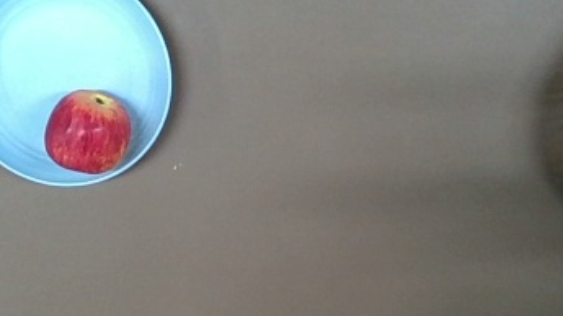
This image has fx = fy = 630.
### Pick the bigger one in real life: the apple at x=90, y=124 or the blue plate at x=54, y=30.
blue plate

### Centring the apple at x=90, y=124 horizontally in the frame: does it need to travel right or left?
right

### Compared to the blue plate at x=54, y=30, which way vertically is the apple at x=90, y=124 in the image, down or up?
down

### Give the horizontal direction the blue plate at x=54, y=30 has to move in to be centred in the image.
right

